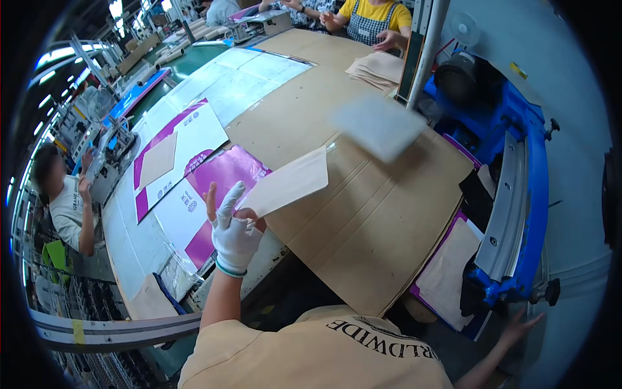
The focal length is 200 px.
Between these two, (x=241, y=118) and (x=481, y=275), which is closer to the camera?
(x=481, y=275)

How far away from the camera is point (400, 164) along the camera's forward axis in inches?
19.49

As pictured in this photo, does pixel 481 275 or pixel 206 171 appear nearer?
pixel 481 275

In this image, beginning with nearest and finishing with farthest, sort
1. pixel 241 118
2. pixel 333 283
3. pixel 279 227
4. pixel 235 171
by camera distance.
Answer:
1. pixel 333 283
2. pixel 279 227
3. pixel 235 171
4. pixel 241 118

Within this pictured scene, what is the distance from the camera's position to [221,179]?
53.9 centimetres

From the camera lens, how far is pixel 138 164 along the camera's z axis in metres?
0.64

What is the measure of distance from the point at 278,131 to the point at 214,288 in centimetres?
46.4

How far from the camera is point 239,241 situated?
10.59 inches

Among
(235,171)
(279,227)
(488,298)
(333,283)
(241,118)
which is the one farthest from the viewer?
(241,118)

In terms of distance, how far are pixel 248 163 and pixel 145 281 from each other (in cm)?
50.5

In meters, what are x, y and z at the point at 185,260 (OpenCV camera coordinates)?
(-0.367, 0.179, 0.465)

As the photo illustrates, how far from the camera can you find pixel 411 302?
0.41 metres

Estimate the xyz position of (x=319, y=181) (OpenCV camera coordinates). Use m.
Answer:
(0.008, -0.023, 0.287)

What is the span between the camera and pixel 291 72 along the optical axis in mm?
711

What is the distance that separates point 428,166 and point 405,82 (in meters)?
0.27

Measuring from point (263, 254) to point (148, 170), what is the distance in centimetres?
62.8

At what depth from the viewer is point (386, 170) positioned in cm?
49.3

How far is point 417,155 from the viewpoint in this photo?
50.6 centimetres

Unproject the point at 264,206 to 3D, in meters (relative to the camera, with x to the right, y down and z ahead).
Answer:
(-0.081, 0.013, 0.319)

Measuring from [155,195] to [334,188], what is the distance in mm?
619

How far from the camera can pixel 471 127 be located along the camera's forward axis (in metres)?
0.48

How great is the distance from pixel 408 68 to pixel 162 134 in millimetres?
982
